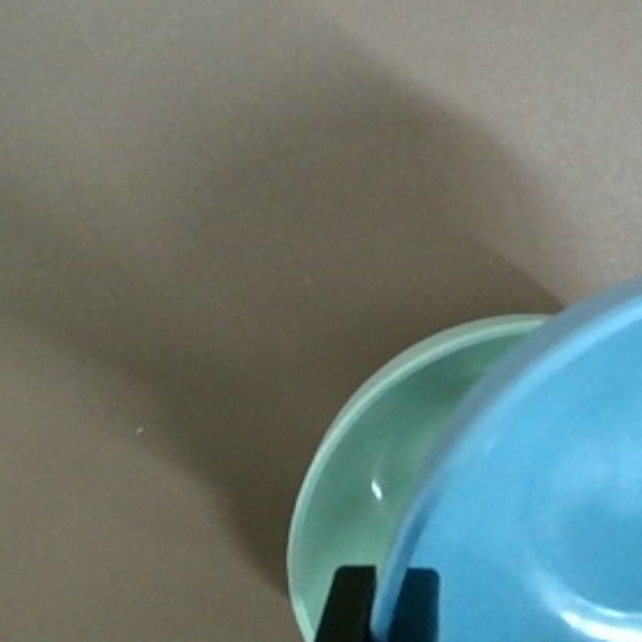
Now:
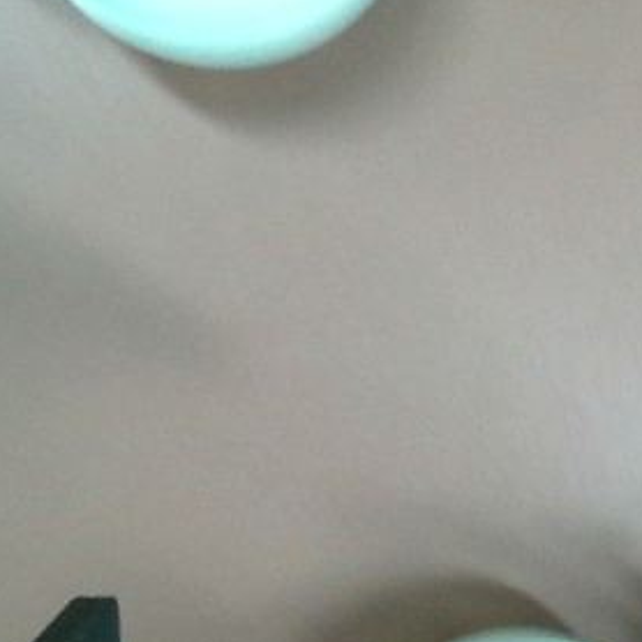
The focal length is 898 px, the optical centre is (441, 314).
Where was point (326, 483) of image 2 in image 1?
[249, 105]
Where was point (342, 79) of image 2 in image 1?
out of view
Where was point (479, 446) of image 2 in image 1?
[470, 60]
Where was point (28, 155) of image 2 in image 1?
out of view
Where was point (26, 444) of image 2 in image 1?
out of view
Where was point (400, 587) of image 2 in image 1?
[357, 259]
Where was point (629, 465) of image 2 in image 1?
out of view
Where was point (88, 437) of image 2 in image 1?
out of view
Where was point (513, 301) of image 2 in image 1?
out of view
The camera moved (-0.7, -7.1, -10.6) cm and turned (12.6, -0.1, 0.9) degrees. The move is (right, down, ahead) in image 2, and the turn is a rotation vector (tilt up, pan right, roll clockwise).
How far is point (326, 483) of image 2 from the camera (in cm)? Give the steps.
Match in image 1: (249, 105)
Lens distortion: small
Without the rotation = (249, 105) rotated by (-12.6, 0.1, -0.9) degrees = (254, 309)
Parallax in y = 309 - 483 = -174 px
Pixels from centre = 309 - 314 = -5 px
Depth = (focal length * move down - pixels from centre * move ahead) / parallax = (898 * (-7.1) - (-5) * (-10.6)) / (-174) = (-6375.8 - 53) / (-174) = -6428.8 / (-174) = 36.9 cm
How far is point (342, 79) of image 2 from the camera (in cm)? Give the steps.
Match in image 1: out of view, so can't triangulate
Estimated depth ≈ 35.8 cm
